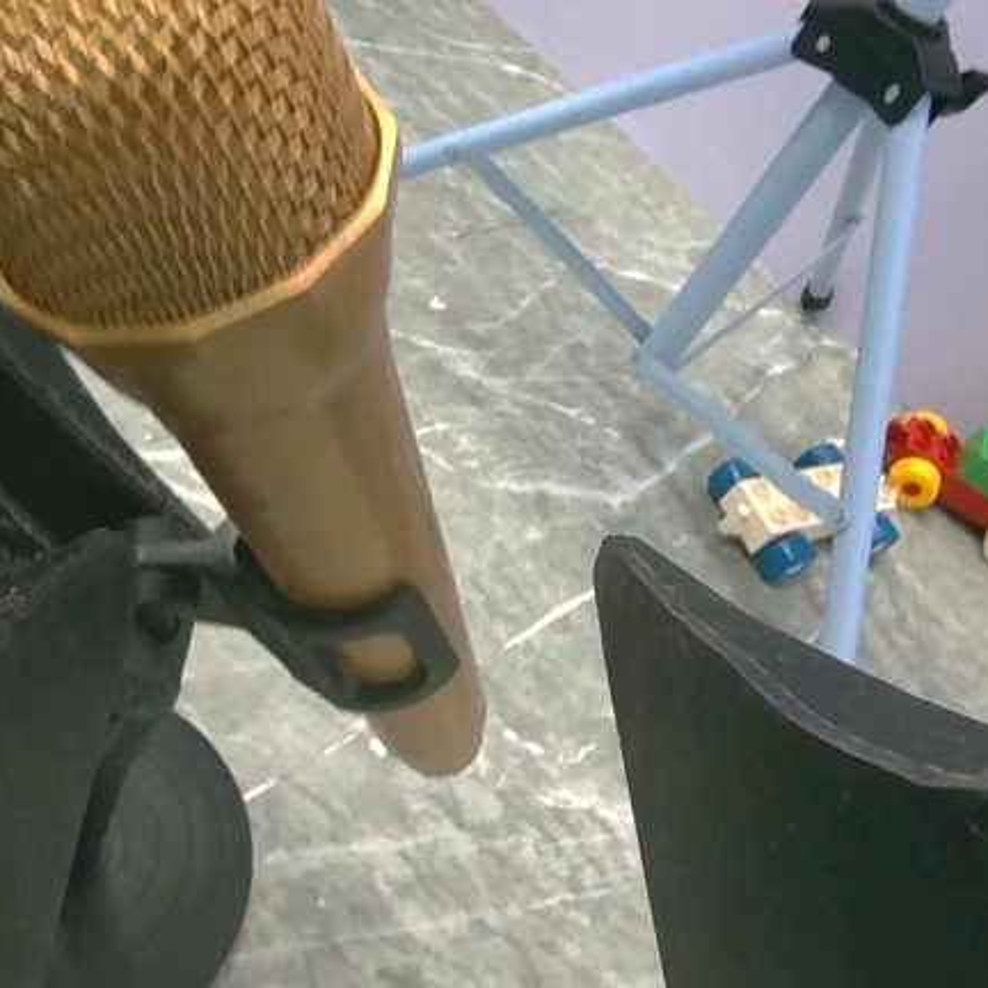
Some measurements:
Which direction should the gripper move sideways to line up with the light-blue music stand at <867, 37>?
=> right
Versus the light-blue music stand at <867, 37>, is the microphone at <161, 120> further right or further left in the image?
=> left
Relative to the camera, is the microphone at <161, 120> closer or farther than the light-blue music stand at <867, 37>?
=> closer
